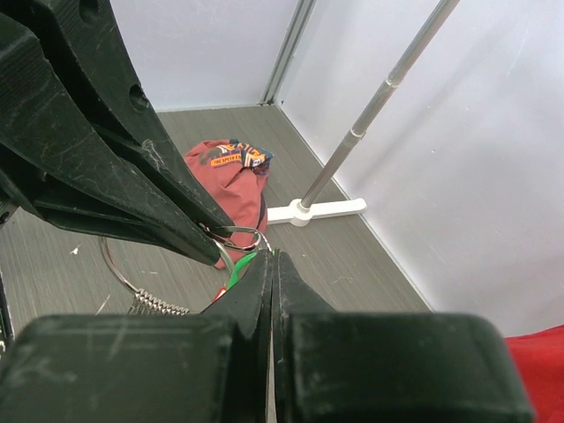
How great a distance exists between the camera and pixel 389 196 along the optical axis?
2.649 ft

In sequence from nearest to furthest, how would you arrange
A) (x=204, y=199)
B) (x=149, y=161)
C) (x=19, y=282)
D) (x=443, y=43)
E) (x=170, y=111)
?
(x=149, y=161)
(x=204, y=199)
(x=19, y=282)
(x=443, y=43)
(x=170, y=111)

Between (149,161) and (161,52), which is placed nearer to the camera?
(149,161)

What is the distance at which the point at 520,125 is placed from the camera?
1.886 feet

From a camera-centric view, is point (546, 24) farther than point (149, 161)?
Yes

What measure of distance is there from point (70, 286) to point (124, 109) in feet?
1.669

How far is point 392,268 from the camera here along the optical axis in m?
0.789

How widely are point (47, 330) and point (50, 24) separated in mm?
89

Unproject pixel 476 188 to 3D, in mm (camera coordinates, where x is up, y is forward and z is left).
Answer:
(43, 650, -364)

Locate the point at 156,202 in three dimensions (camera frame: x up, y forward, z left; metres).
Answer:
(0.003, 0.131, 0.048)

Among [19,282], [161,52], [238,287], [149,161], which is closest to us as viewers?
[238,287]

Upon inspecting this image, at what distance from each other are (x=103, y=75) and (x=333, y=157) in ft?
1.817

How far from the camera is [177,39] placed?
77.4cm

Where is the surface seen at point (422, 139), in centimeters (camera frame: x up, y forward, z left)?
(14.7, 71.5, -28.8)

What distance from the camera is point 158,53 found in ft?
2.541

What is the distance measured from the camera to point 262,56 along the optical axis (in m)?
0.935

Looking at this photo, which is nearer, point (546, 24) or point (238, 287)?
point (238, 287)

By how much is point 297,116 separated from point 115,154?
924 mm

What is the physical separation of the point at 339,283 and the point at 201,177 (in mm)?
345

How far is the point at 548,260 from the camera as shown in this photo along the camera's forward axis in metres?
0.582

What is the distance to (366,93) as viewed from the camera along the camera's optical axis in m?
0.797

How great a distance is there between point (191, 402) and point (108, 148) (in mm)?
102

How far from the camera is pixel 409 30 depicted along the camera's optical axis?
686 millimetres
